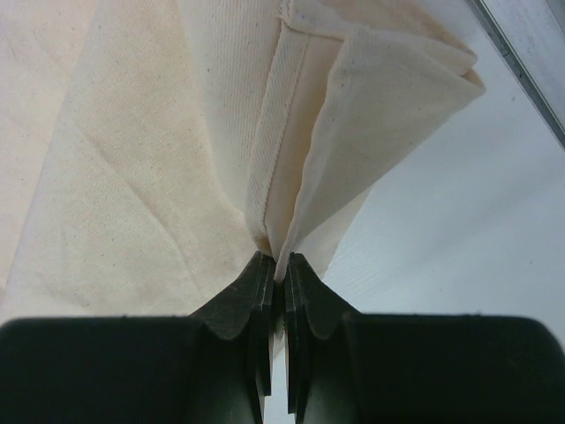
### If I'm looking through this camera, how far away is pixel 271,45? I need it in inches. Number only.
6.9

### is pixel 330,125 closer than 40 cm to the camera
Yes

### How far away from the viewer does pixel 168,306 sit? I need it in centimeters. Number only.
27.8

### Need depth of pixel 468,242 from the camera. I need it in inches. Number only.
8.3

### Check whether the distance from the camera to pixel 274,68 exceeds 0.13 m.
Yes

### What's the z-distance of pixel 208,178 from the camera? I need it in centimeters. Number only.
22.4

